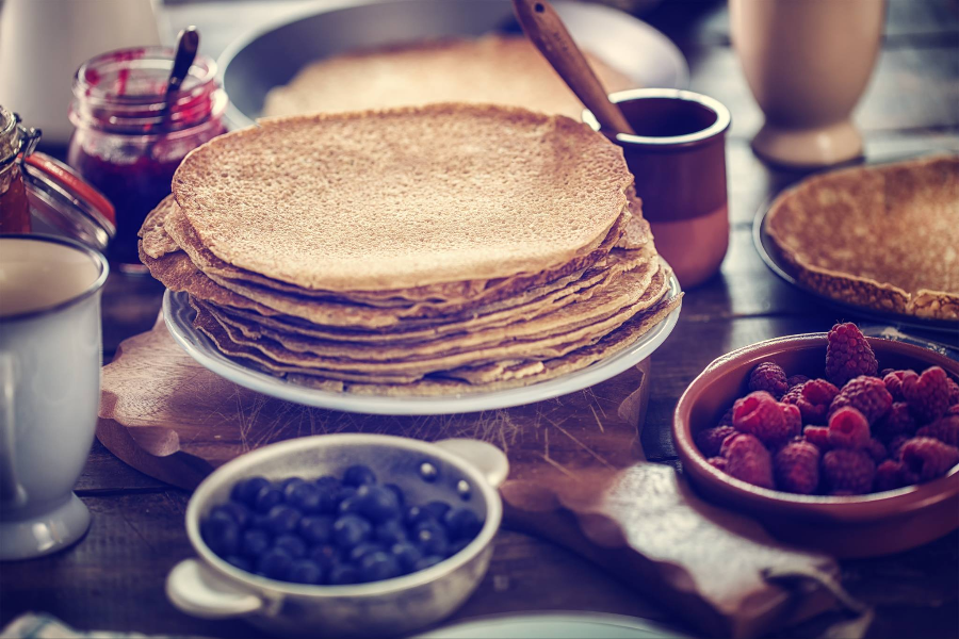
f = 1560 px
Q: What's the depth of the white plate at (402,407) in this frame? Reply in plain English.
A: Seen from the camera, the white plate at (402,407) lies at a depth of 24.0 in.
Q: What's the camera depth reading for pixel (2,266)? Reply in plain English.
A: The z-distance from the camera to pixel (2,266) is 24.0 in.
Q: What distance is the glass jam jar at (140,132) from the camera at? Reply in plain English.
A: In this image, the depth of the glass jam jar at (140,132) is roughly 30.4 in.
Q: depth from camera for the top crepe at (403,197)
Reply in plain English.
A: Looking through the camera, the top crepe at (403,197) is about 27.6 in away.
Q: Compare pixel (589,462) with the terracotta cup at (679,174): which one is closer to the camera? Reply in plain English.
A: Checking pixel (589,462) against the terracotta cup at (679,174), the one with less depth is pixel (589,462).
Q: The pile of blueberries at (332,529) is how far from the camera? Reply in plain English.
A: As far as I can tell, the pile of blueberries at (332,529) is 22.2 in from the camera.
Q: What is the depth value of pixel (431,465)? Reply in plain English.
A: Looking through the camera, pixel (431,465) is about 23.0 in away.
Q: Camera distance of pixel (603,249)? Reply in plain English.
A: From the lens, pixel (603,249) is about 26.2 in away.
